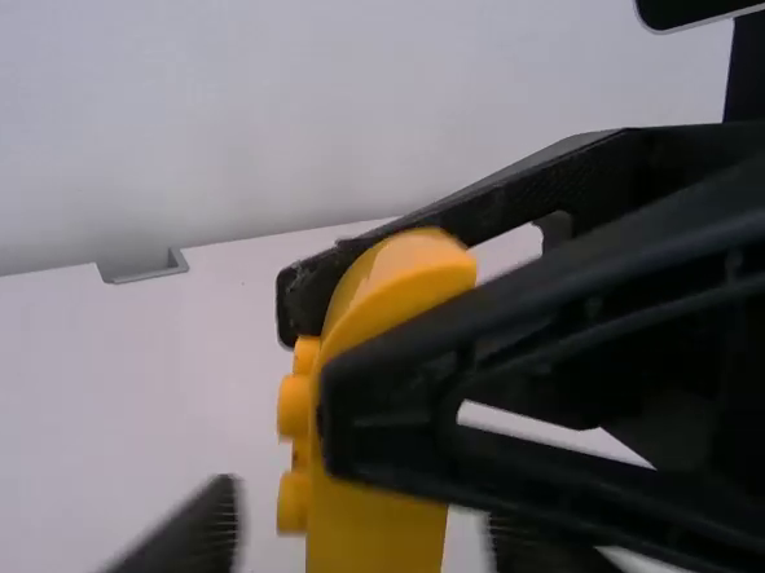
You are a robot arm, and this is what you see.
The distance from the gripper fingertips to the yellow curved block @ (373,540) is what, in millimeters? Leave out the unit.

24

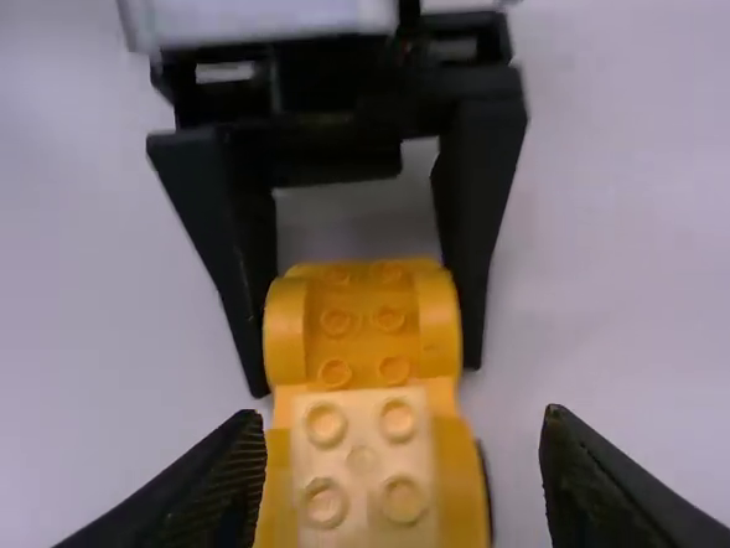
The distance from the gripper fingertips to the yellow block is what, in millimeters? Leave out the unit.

21

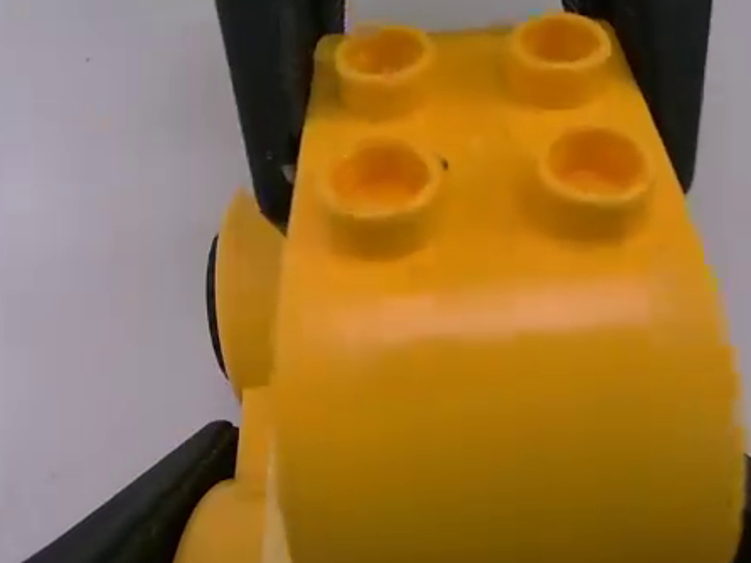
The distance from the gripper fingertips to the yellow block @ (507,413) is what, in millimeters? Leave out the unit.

56

